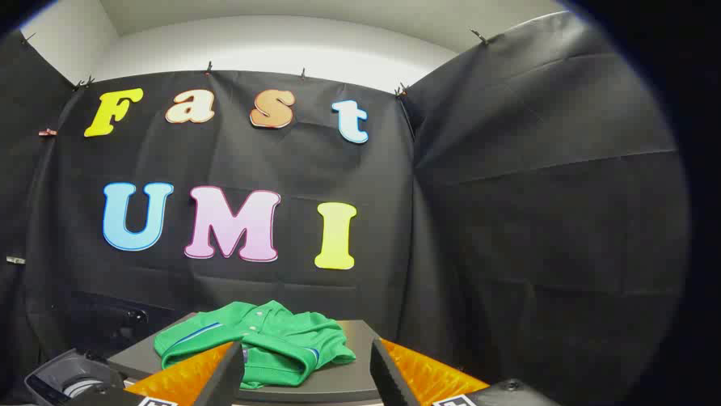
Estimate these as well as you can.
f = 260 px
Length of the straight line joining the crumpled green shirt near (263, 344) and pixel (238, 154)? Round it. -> about 99 cm
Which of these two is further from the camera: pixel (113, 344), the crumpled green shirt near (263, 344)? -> pixel (113, 344)
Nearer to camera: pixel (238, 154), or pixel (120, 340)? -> pixel (120, 340)
